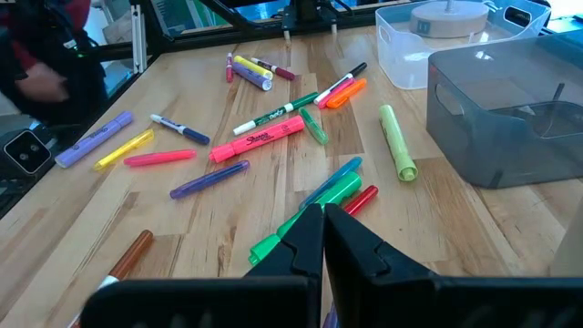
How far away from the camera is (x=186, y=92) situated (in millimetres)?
514

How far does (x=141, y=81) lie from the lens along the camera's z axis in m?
0.584

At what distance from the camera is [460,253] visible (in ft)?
0.735

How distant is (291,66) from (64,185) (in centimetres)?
39.1

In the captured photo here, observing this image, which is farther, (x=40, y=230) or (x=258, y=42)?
(x=258, y=42)

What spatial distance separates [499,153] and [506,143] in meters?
0.011

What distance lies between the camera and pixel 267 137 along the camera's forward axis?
1.171 ft

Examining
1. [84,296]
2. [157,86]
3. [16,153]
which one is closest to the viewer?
[84,296]

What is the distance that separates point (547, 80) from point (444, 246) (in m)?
0.263

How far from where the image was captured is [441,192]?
27.2 centimetres

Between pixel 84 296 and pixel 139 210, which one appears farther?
pixel 139 210

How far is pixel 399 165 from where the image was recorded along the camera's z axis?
0.958 ft

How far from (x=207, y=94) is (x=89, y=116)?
0.637 feet

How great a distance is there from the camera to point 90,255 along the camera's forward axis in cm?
26.8

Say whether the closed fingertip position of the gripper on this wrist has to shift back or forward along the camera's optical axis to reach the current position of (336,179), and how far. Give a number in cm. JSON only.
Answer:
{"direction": "forward", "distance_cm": 18.4}

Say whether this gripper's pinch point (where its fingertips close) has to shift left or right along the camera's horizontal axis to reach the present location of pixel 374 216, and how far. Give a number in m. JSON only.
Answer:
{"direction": "right", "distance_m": 0.058}

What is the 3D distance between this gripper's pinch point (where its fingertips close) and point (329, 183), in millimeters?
181

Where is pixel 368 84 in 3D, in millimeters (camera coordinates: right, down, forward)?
(109, -123, 451)

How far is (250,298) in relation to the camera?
3.5cm

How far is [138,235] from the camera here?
27.9 cm

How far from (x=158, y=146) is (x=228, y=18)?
404 millimetres

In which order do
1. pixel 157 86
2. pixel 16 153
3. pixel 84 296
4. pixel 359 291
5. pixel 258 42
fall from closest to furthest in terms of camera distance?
pixel 359 291 < pixel 84 296 < pixel 16 153 < pixel 157 86 < pixel 258 42

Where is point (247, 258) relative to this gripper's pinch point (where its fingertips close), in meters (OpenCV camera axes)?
(-0.052, 0.060, 0.136)

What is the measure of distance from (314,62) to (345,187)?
0.343m

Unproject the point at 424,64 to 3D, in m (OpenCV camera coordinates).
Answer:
(0.168, -0.133, 0.388)

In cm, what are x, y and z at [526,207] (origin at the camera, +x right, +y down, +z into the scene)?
(19.3, 3.6, 24.7)

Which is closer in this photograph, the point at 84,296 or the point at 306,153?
the point at 84,296
